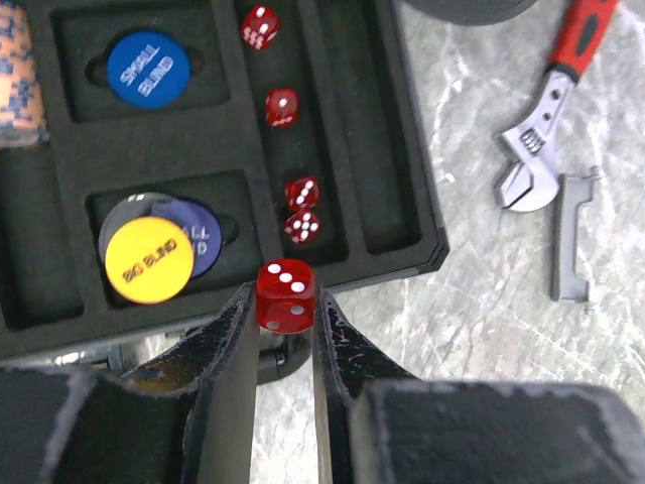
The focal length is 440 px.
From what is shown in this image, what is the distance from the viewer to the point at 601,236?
379 mm

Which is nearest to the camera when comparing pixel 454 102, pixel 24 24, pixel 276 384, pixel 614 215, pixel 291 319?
pixel 276 384

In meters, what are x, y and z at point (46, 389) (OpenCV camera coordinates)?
(-0.021, 0.011, 0.033)

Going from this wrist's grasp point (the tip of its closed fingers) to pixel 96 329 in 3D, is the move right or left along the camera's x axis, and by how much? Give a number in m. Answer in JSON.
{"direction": "left", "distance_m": 0.114}

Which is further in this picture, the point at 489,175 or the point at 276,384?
the point at 489,175

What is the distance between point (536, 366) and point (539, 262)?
8.5cm

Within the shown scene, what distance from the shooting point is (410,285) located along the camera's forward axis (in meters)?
0.34

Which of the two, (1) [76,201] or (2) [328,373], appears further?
(1) [76,201]

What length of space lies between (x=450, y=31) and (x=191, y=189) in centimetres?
24.6

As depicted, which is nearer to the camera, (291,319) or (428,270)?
(291,319)

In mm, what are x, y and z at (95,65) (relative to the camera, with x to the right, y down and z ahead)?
(-137, -107, 257)

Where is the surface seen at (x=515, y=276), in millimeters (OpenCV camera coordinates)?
(157, 28, 358)

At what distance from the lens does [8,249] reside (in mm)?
240

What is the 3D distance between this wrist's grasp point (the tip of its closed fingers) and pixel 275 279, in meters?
0.01

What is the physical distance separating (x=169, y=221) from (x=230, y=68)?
0.10 metres

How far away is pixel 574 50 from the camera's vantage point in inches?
14.30

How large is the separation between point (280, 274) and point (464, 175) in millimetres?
254

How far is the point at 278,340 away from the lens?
9.5cm

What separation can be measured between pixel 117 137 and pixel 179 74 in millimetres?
59

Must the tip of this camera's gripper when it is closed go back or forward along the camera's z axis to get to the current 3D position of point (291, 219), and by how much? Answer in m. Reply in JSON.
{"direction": "forward", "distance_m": 0.121}

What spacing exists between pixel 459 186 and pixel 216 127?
0.20m

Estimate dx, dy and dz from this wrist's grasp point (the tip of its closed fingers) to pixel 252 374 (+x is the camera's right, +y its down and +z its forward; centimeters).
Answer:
(-0.1, 0.5, -7.3)

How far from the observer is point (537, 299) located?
362 millimetres

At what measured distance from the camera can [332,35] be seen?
0.30m

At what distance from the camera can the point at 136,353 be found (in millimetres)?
278

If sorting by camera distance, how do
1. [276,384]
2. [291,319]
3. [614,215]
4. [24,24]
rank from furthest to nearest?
[614,215] > [24,24] > [291,319] > [276,384]

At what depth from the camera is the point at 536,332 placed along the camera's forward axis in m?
0.36
